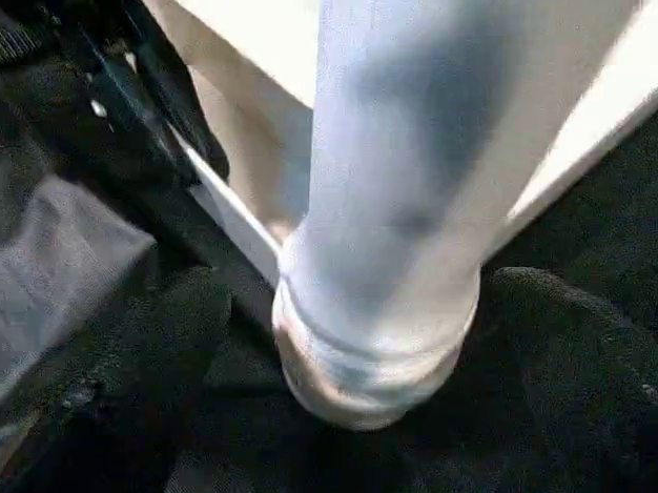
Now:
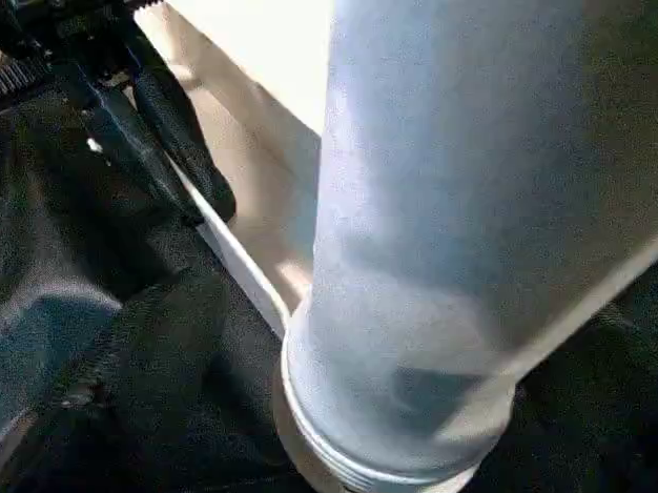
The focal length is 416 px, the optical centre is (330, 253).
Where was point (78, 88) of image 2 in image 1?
[82, 54]
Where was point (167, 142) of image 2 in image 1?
[166, 107]
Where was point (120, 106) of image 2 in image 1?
[122, 72]
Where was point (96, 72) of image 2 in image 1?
[98, 39]
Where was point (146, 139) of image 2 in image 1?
[147, 103]
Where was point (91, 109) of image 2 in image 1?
[95, 74]
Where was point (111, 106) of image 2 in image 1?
[115, 72]
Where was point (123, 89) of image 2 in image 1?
[125, 57]
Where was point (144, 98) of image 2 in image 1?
[146, 65]
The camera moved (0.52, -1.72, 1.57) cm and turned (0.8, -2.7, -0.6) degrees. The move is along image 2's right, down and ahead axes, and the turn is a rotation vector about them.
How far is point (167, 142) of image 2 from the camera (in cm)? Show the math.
Match in image 1: (166, 107)
Lens distortion: small
With the camera's turn undone = (166, 107) rotated by (-0.8, 2.7, 0.6) degrees = (190, 114)
Disparity in y = 114 - 142 = -28 px
Pixels from centre = 114 - 253 = -139 px
Depth = (focal length * move down - pixels from centre * move ahead) / disparity = (416 * (-1.72) - (-139) * 1.57) / (-28) = (-715.52 - (-218.23)) / (-28) = -497.29 / (-28) = 17.8 cm
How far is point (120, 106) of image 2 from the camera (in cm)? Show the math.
Match in image 1: (122, 72)
Lens distortion: small
With the camera's turn undone = (122, 72) rotated by (-0.8, 2.7, 0.6) degrees = (149, 81)
Disparity in x = 149 - 120 = 29 px
Pixels from centre = 149 - 330 = -181 px
Depth = (focal length * move right - pixels from centre * move ahead) / disparity = (416 * 0.52 - (-181) * 1.57) / 29 = (216.32 - (-284.17)) / 29 = 500.49 / 29 = 17.3 cm
